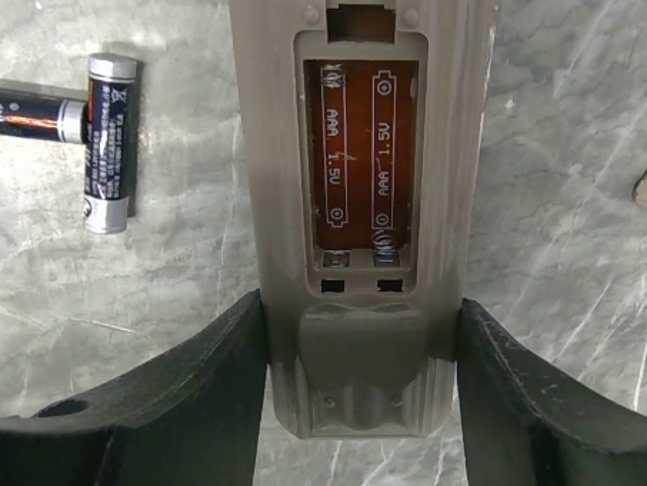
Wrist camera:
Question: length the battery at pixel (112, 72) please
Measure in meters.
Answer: 0.043

